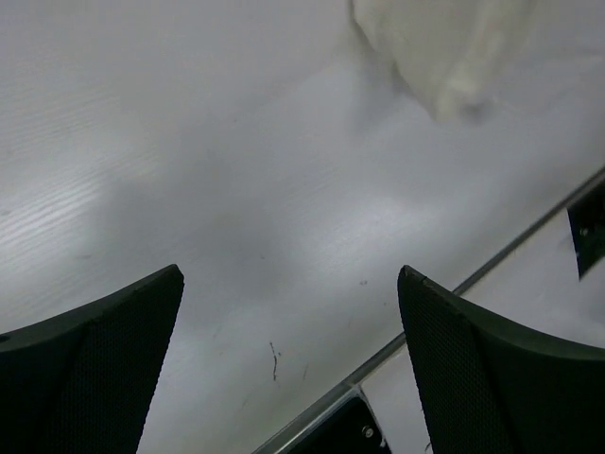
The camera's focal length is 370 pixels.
the point at (372, 298) distance from lens	40.6 cm
measured depth of the point at (365, 408)	41.1 cm
sensor-to-point at (166, 334) distance	13.3 cm
the point at (22, 356) camera distance	6.5 cm
nearest to cam (the point at (480, 416)|the point at (388, 44))	the point at (480, 416)
the point at (198, 175) depth	31.5 cm
